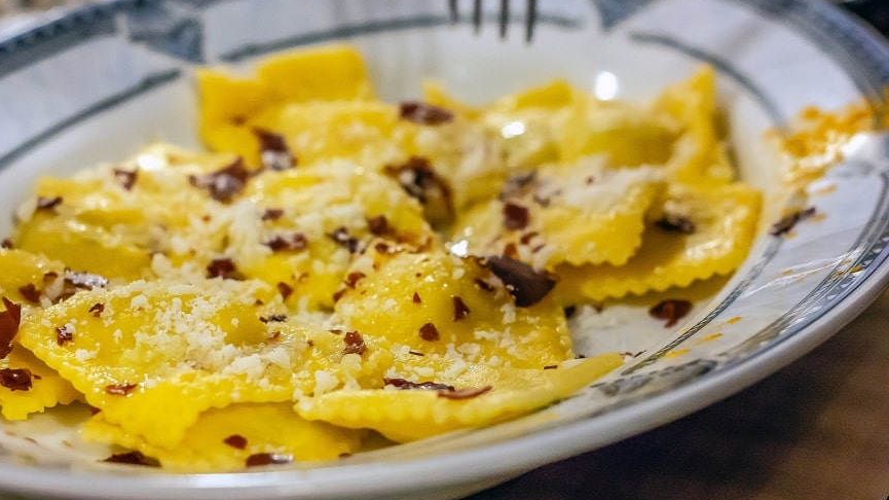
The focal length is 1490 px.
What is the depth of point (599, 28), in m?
0.432
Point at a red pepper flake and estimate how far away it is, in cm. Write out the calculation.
Position in the image: (521, 279)
Opposite edges: (483, 259), (547, 293)
Span in the image = √((547 - 483)² + (293 - 259)²) = 72 px
Physical span ≈ 1.6 cm
Distance from the camera = focal length · physical span / span in the image = 1490 · 1.6 / 72 = 33.1 cm
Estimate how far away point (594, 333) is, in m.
0.329
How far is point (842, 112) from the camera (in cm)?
36.3
